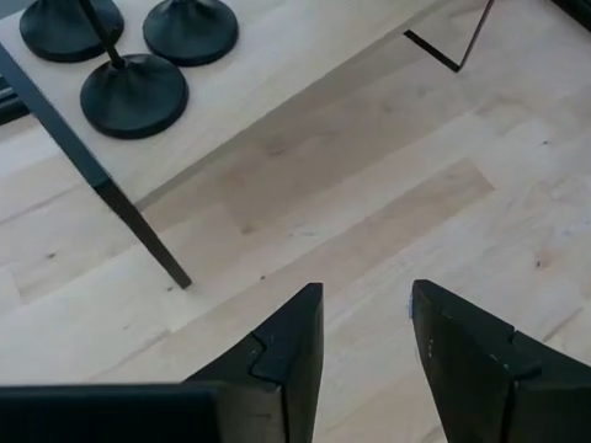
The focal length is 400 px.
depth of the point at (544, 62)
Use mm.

Approximately 481 mm.

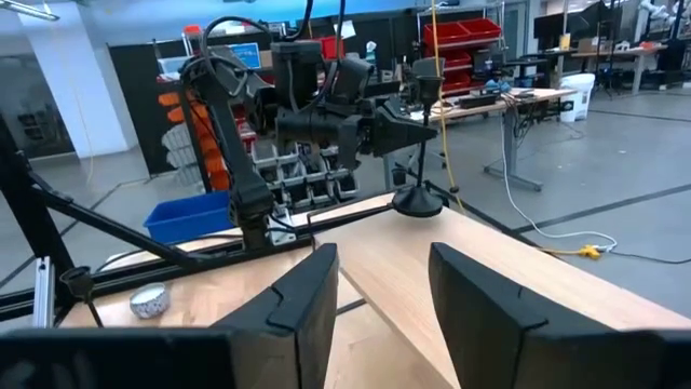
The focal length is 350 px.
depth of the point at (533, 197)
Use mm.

Approximately 2832 mm.

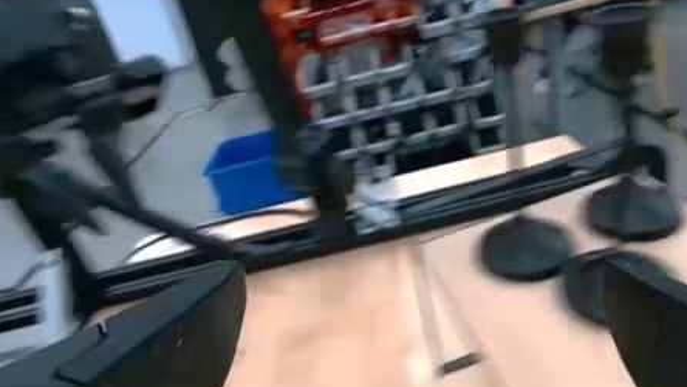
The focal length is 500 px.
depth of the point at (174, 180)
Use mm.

Approximately 3486 mm.

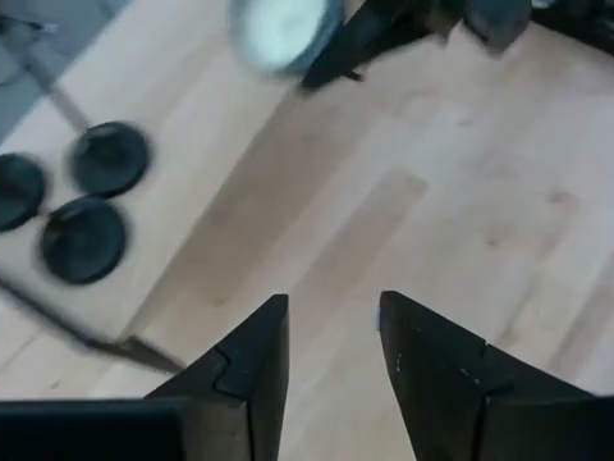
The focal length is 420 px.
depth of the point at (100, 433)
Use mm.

Approximately 35 mm.

